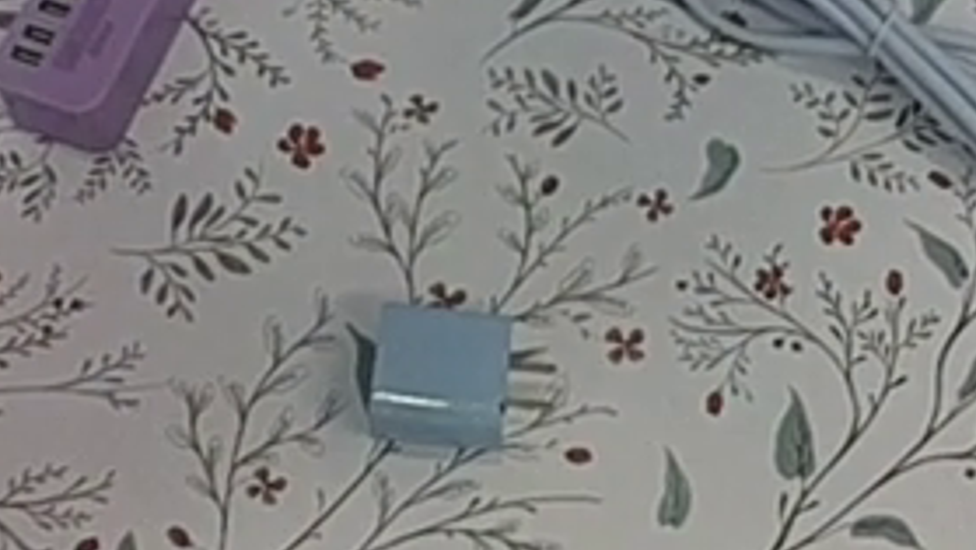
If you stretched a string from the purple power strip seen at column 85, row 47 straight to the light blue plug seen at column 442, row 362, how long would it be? 17.1 cm
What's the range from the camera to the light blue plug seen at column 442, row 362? 36.0 cm
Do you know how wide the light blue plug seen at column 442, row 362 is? 4.1 cm
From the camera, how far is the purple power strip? 39.4 cm
